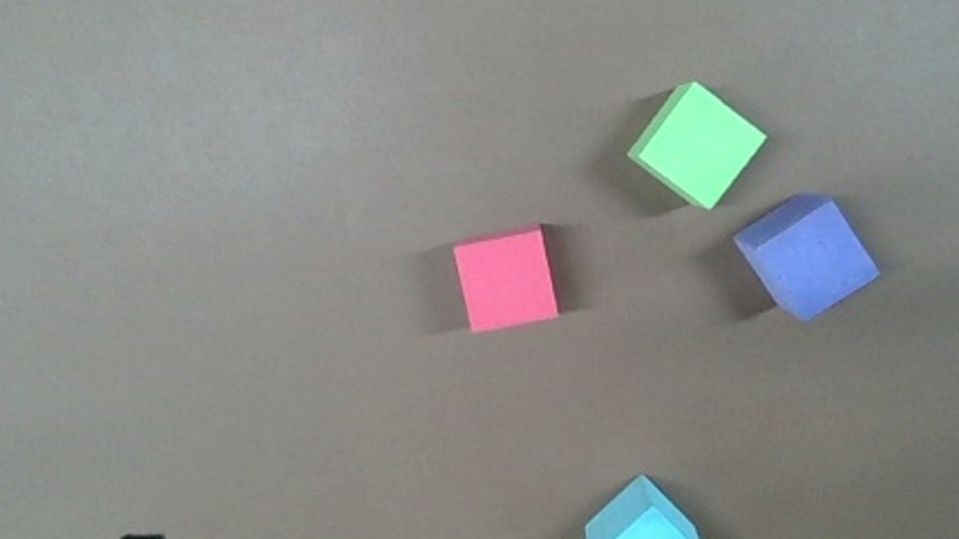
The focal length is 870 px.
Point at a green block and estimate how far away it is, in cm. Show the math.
Position in the image: (698, 144)
Endpoints: (658, 116), (737, 175)
Size in the image = √((737 − 658)² + (175 − 116)²) = 99 px
True size ≈ 6.5 cm
Distance from the camera = focal length × true size ÷ size in the image = 870 × 6.5 ÷ 99 = 57.1 cm
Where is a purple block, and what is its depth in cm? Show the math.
Position in the image: (801, 249)
Endpoints: (776, 208), (838, 301)
Size in the image = √((838 − 776)² + (301 − 208)²) = 112 px
True size ≈ 7.8 cm
Distance from the camera = focal length × true size ÷ size in the image = 870 × 7.8 ÷ 112 = 60.6 cm
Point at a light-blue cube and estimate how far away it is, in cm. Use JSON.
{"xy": [638, 535], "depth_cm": 60.6}
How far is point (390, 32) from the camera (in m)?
0.627
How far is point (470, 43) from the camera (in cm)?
62.5
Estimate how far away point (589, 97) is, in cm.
62.7
